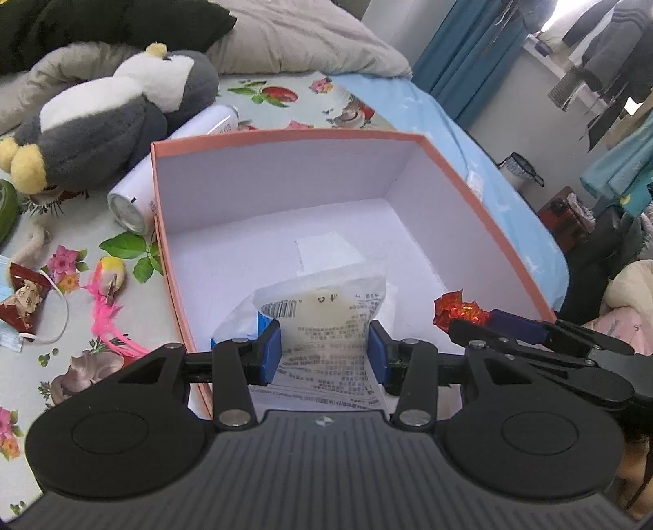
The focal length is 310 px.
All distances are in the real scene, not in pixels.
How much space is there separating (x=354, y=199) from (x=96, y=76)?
18.64 inches

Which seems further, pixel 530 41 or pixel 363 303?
pixel 530 41

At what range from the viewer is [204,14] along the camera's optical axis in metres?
0.342

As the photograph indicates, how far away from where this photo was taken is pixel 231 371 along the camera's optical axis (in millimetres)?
79

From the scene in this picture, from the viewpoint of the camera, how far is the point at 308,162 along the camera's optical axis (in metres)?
0.303

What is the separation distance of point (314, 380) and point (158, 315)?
18.7 cm

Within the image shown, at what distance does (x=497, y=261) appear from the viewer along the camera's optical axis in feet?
0.975

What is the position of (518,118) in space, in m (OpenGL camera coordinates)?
(1.376, 0.993, -1.707)

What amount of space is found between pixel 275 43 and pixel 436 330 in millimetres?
589

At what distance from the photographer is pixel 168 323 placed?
0.252m

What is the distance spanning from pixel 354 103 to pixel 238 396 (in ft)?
1.820

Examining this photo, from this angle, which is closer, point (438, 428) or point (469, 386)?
point (438, 428)

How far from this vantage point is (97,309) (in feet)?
0.747

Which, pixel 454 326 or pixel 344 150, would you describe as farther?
pixel 344 150

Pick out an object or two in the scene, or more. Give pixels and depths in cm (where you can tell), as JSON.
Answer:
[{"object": "white can", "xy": [141, 192], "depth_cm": 24.9}, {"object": "open orange box", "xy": [435, 210], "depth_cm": 36.0}, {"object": "small wrapper", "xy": [25, 298]}, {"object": "clear plastic packet", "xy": [327, 314]}, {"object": "pink feather toy", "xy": [106, 302], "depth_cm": 23.2}]

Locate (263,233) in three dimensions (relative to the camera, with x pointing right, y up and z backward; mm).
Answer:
(-69, 26, -331)

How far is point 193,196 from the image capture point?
0.854 ft

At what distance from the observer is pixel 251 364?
9.7 cm
